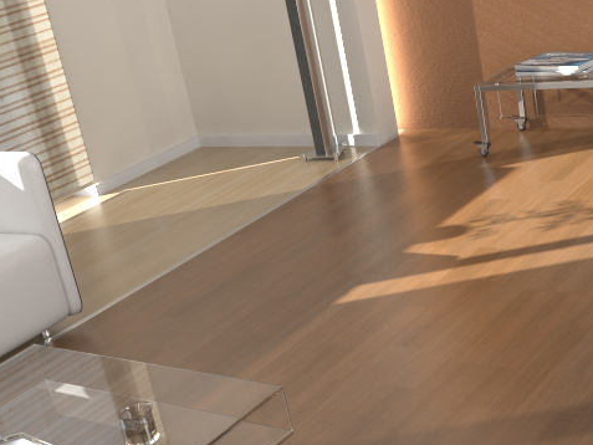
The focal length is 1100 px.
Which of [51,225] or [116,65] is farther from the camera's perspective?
[116,65]

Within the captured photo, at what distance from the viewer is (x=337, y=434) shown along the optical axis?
9.40 ft

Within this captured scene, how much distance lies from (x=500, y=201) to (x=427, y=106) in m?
1.32

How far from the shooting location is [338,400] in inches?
120

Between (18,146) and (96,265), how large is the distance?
973 mm

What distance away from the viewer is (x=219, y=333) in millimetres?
3654

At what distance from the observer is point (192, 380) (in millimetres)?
2645

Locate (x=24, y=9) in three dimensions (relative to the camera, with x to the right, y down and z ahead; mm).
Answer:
(-1280, -1000, 5255)

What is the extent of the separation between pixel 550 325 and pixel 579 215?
2.97 feet

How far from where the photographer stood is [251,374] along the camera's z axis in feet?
10.9

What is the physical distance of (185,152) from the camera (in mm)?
6137

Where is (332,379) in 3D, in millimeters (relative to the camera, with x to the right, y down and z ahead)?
(104, 455, 3169)

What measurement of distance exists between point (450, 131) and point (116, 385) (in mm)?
3133

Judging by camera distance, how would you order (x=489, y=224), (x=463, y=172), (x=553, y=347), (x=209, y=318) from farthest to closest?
(x=463, y=172) > (x=489, y=224) > (x=209, y=318) > (x=553, y=347)

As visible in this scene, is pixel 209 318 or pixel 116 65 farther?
pixel 116 65

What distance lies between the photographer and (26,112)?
5283 millimetres

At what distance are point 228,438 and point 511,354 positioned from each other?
3.42ft

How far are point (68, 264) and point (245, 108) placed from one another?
2262 millimetres

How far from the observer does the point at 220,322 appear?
3744 mm

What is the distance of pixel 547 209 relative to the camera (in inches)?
163

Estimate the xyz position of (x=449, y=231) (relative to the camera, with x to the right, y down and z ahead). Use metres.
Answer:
(0.57, 0.04, 4.13)

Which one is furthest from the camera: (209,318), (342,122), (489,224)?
(342,122)
